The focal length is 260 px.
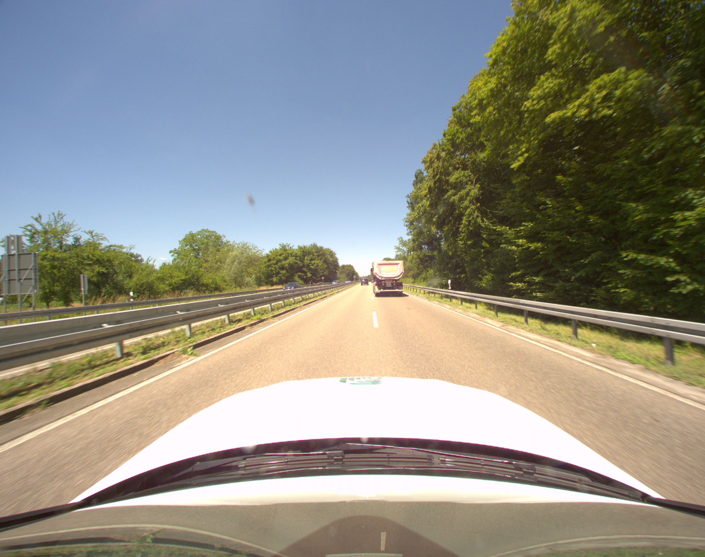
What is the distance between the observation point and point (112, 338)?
4769mm

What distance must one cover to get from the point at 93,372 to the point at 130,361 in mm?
494

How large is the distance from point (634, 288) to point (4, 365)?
12094 millimetres

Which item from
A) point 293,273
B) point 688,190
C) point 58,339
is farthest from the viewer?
point 293,273

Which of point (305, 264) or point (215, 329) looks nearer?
point (215, 329)

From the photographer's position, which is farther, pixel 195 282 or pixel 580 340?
pixel 195 282

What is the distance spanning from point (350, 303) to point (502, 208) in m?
9.96

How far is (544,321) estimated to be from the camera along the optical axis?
9494 mm

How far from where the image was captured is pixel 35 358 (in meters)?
3.67

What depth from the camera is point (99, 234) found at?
857 inches

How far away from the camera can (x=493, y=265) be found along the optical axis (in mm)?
14533

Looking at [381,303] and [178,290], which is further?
[178,290]

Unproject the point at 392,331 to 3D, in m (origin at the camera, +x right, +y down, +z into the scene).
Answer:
(1.00, 1.56, 7.59)

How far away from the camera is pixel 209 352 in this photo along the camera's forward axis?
571 cm

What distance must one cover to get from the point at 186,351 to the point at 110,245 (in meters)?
24.4

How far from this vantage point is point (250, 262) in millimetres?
50916

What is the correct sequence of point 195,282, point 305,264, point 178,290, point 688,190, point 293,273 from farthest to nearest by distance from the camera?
point 305,264, point 293,273, point 195,282, point 178,290, point 688,190

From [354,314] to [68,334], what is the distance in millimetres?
8623

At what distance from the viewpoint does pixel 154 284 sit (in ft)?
79.0

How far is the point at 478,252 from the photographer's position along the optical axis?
51.8 ft

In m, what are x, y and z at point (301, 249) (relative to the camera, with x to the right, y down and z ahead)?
(-16.57, -8.07, 78.44)

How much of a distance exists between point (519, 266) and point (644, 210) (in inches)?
178

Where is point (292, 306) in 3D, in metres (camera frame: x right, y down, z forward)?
(-3.60, 1.61, 14.61)
